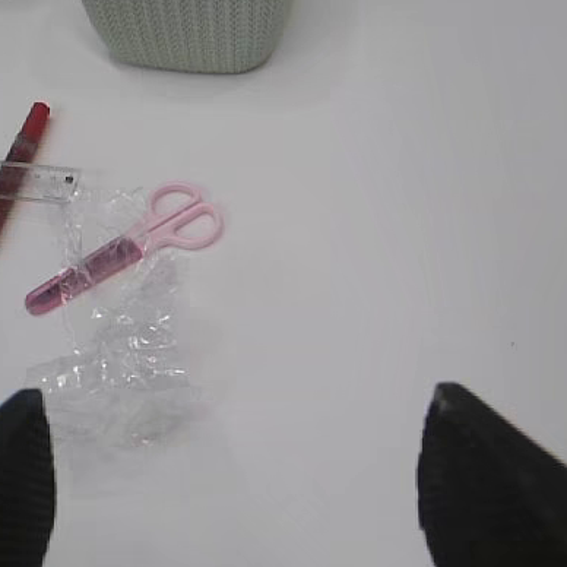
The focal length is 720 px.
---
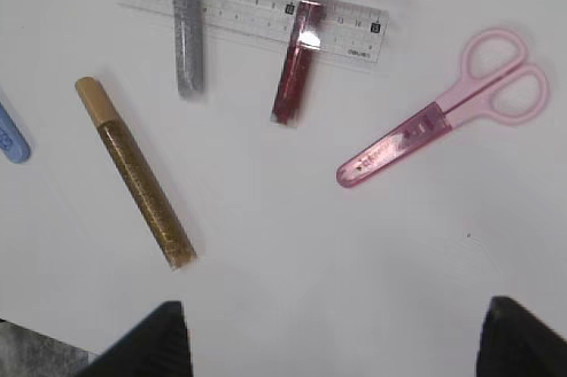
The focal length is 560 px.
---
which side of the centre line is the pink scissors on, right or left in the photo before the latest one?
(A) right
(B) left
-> (B)
